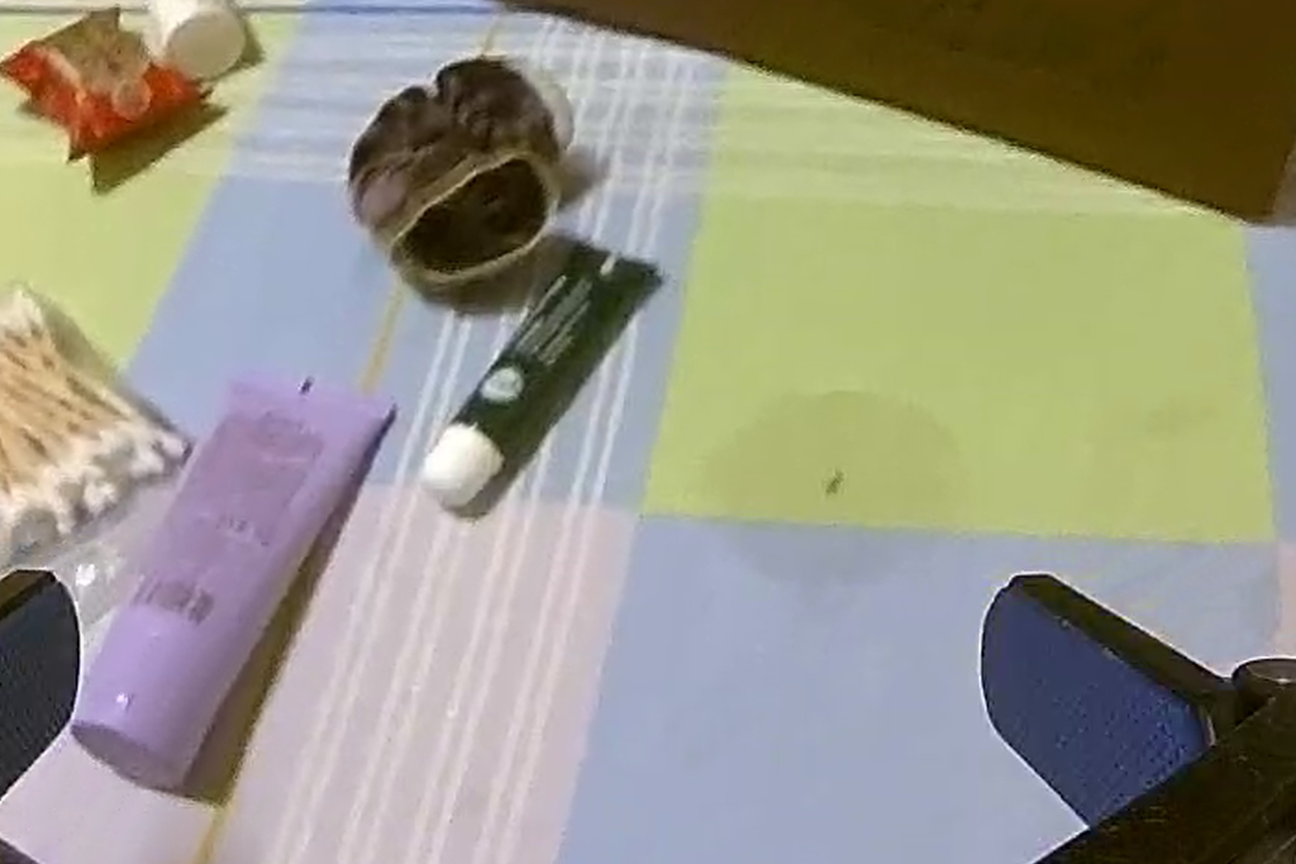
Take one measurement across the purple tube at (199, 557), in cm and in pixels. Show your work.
Actual size ≈ 3.3 cm
Edges: (155, 533), (280, 602)
Size in pixels = √((280 − 155)² + (602 − 533)²) = 143 px
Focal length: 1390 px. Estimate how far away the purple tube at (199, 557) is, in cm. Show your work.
Distance = focal length × actual size ÷ size in pixels = 1390 × 3.3 ÷ 143 = 32.1 cm
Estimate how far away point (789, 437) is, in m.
0.318
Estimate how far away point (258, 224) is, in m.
0.395
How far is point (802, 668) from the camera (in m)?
0.282
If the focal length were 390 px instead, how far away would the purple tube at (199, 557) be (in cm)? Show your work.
Distance = focal length × actual size ÷ size in pixels = 390 × 3.3 ÷ 143 = 9.0 cm
